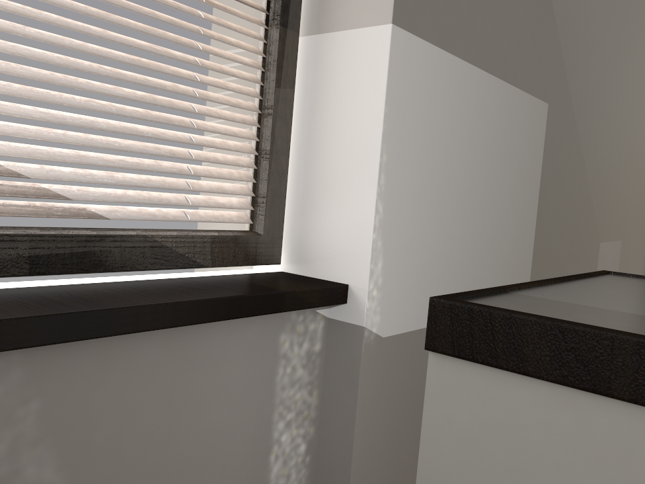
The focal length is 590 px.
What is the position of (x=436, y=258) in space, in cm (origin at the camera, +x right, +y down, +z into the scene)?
(32, 5, 167)

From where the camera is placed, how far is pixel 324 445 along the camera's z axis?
1.50m

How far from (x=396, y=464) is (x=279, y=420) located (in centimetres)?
42

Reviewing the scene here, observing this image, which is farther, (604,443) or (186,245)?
(186,245)

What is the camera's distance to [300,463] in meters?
1.47

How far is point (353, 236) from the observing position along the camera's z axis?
144cm

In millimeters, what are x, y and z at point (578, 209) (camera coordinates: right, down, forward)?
(1161, -145, 2662)

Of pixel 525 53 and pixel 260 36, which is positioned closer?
pixel 260 36

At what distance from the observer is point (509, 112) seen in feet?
6.39

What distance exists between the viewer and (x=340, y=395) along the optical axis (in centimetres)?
147

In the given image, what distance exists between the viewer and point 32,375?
3.01ft

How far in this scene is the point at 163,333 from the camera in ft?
3.61

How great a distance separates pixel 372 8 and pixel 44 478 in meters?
1.19

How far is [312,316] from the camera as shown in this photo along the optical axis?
4.72ft

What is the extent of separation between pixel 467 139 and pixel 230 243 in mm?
786

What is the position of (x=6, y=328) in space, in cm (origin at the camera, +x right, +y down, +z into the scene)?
(-44, 12, 82)

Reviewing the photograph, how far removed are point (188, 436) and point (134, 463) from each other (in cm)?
12

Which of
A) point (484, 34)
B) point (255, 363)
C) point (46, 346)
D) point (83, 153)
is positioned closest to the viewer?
point (46, 346)

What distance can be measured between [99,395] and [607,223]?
2.81 meters

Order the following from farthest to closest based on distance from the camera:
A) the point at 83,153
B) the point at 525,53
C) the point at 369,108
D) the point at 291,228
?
the point at 525,53 > the point at 291,228 > the point at 369,108 > the point at 83,153

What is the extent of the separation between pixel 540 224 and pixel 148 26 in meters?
1.67

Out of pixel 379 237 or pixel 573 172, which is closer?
pixel 379 237

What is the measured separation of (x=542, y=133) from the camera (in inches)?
86.7
